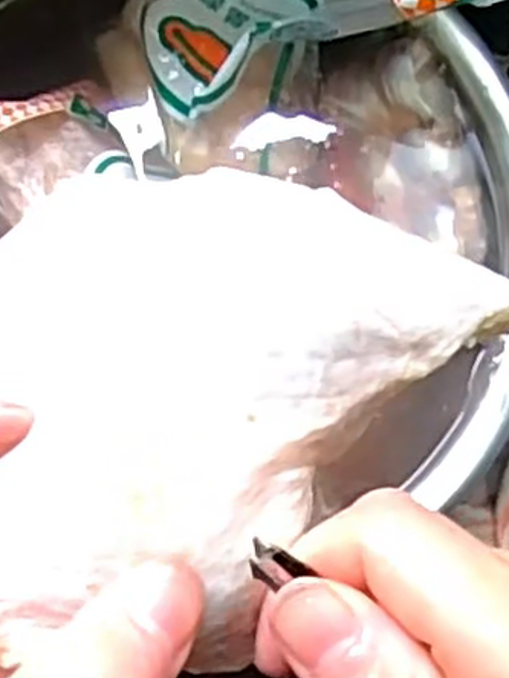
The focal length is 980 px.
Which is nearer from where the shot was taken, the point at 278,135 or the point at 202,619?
the point at 202,619

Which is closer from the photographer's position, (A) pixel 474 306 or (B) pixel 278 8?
(A) pixel 474 306

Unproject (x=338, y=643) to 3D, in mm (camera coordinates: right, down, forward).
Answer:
(16, 57, 182)

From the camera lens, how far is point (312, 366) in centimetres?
19.2

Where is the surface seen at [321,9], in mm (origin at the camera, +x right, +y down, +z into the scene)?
(30, -147, 444)

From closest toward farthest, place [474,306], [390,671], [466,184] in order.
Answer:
[390,671]
[474,306]
[466,184]

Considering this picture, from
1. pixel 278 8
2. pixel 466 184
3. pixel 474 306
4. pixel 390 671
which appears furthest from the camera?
pixel 466 184

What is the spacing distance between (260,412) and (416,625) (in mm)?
49

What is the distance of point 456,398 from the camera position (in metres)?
0.485

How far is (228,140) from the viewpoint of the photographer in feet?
1.622

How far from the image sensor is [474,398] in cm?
48.1

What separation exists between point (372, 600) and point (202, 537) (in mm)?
34

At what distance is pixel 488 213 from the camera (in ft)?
1.616

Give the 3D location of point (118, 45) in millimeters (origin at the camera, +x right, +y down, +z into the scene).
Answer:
(-69, -149, 511)

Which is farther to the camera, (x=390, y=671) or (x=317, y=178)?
(x=317, y=178)

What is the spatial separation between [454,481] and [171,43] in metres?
0.254

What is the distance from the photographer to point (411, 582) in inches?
7.07

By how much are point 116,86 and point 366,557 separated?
0.377 metres

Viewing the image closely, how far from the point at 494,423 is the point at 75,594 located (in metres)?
0.329

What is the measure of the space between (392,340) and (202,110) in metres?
0.308

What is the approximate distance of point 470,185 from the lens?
49.6 cm

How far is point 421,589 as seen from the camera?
0.178 m

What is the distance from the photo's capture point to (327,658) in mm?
182
